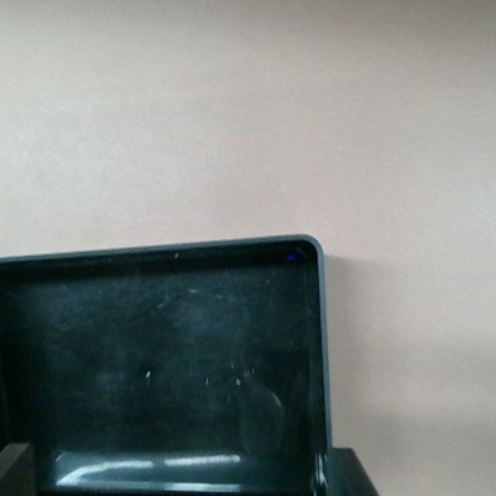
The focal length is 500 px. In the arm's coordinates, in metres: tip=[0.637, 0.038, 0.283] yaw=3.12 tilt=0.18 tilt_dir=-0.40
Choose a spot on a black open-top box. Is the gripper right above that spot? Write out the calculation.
Black open-top box: at (159, 373)
Where the gripper would land: (256, 331)
Error right in the image ≈ -0.088 m
Error up in the image ≈ -0.040 m
Image right, in the arm's axes = (cos(yaw), sin(yaw)) = (cos(3.12), sin(3.12)) = (-1.000, 0.022)
Image up, in the arm's axes = (-sin(yaw), cos(yaw)) = (-0.022, -1.000)
Move = error right × image right + error up × image up = -0.088 × (-1.000, 0.022) + (-0.040) × (-0.022, -1.000) = (0.089, 0.038) m
Target = tip + move = (0.637, 0.038) + (0.089, 0.038) = (0.726, 0.076) m
Length of the move = √(0.089² + 0.038²) = 0.097 m
Lined up (within 0.02 m)? 0.097 ≥ 0.02, so no
